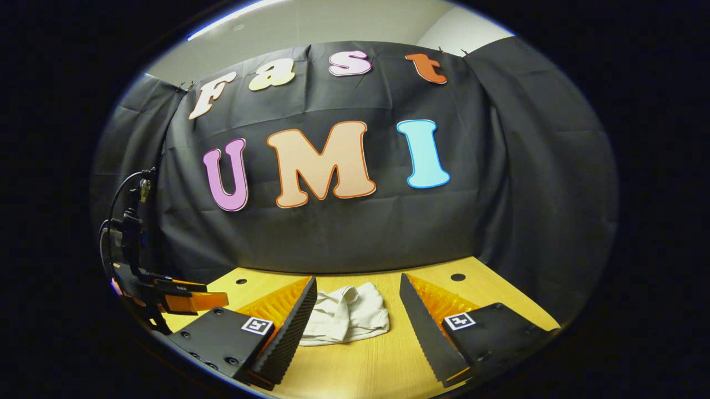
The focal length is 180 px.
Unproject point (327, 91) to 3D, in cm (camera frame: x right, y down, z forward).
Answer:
(-11.2, -51.8, 57.2)

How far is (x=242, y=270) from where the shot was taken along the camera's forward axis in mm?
715

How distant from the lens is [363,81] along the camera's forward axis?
57.1 centimetres

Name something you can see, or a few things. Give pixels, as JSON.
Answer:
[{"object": "trousers", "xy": [346, 318]}, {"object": "table", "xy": [399, 354]}]

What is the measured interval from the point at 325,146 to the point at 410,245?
1.695 ft

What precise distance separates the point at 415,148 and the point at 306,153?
397 millimetres

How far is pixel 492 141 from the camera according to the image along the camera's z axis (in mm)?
554

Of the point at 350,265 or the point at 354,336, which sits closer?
the point at 354,336

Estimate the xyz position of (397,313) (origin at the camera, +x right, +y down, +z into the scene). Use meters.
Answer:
(0.118, 0.349, 0.399)

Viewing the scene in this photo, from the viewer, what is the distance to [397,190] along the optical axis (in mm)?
610

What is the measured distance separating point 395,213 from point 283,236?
44.8 centimetres

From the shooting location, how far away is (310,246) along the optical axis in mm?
662

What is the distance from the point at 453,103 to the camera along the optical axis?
0.576m

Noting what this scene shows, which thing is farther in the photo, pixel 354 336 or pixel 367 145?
pixel 367 145

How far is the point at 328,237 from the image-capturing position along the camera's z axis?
0.646 metres

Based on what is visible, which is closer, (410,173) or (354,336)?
(354,336)

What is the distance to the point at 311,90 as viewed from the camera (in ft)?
1.873

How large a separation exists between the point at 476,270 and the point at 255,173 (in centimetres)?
95.1
